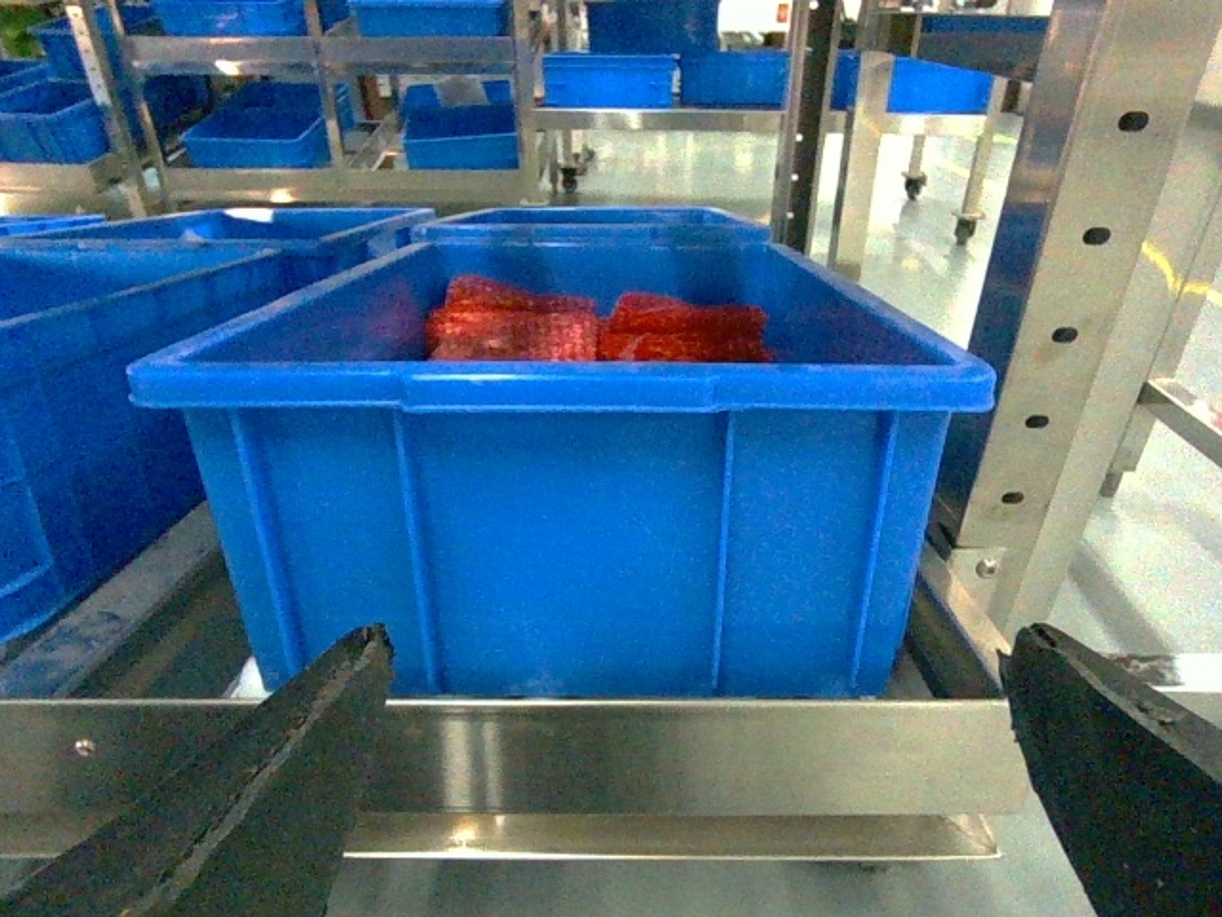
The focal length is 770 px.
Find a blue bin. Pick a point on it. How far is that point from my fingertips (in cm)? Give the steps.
Where the fingertips would meet: at (692, 648), depth ≈ 10.1 cm
Blue bin: at (583, 530), depth ≈ 32.9 cm
Forward = object depth - fingertip depth = 32.9 - 10.1 = 22.8 cm
Right of the fingertips ≈ -2.7 cm
Down from the fingertips ≈ 0.1 cm
Distance = √(forward² + right² + down²) = √(22.8² + (-2.7)² + 0.1²) = 23.0 cm
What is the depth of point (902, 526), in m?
0.330
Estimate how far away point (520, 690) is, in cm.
37.1
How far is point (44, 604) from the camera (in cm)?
42.9
